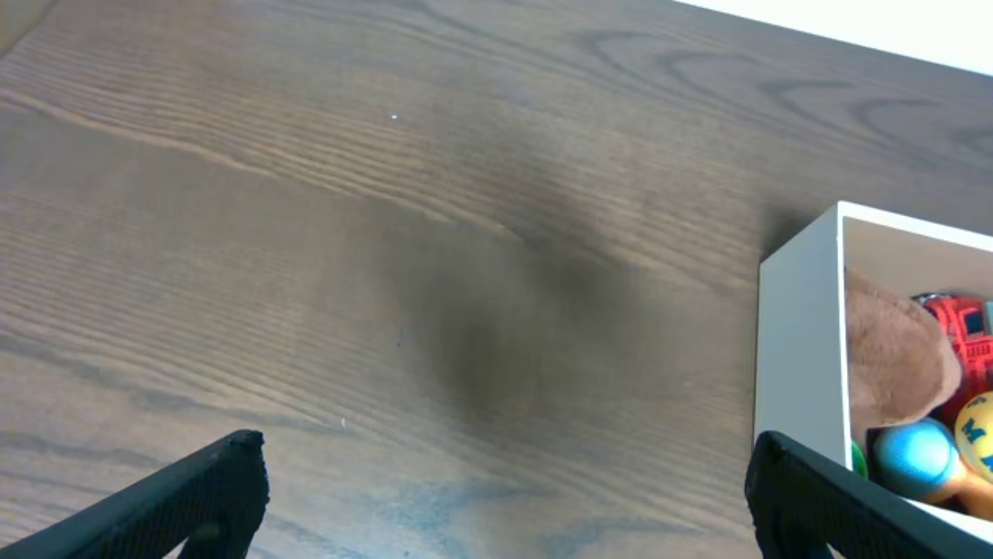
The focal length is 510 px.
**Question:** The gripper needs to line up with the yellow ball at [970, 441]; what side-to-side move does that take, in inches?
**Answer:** right: 11.6

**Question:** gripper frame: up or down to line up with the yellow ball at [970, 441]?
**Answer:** down

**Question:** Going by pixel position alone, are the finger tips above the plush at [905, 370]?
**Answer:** no

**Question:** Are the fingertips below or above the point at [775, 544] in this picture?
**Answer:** above

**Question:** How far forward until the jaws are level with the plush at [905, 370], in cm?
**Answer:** 18.5

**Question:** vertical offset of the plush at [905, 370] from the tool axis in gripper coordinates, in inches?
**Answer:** down: 4.6

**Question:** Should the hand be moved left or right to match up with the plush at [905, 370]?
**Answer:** right

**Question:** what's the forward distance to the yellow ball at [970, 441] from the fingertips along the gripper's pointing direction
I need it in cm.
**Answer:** 16.6

